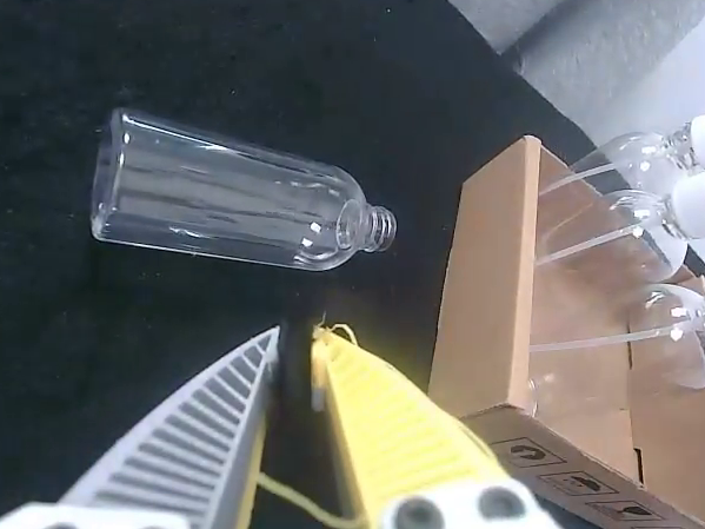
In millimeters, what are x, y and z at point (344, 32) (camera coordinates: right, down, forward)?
(-5, -138, 317)

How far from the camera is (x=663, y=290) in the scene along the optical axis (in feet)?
0.664

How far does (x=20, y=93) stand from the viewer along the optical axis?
0.193m

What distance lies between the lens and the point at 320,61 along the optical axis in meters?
0.293

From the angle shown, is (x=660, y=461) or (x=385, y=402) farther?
(x=660, y=461)

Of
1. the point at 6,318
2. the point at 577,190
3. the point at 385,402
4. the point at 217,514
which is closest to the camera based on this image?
the point at 217,514

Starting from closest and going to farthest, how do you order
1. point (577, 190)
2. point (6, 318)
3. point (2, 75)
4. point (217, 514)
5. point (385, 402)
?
point (217, 514) → point (385, 402) → point (6, 318) → point (2, 75) → point (577, 190)

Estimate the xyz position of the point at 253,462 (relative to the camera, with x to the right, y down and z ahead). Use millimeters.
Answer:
(-19, 38, 103)

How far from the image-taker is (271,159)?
203mm

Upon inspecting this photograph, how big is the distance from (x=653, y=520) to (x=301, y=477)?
0.498 ft

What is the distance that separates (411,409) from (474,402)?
10.5cm

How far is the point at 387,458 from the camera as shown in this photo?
0.302 feet

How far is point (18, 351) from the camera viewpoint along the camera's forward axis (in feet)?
0.522

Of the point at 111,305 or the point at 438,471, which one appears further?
the point at 111,305

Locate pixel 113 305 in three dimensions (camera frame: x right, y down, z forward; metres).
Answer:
(-0.080, 0.014, 0.180)

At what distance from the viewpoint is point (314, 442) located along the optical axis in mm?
191

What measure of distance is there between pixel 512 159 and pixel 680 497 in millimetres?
187

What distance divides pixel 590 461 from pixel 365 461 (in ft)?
0.466

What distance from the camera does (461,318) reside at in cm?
23.9

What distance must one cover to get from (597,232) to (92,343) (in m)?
0.196

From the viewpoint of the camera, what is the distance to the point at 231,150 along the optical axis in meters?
0.193

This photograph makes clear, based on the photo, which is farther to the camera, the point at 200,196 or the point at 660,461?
the point at 660,461

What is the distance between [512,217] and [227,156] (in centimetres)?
13.3
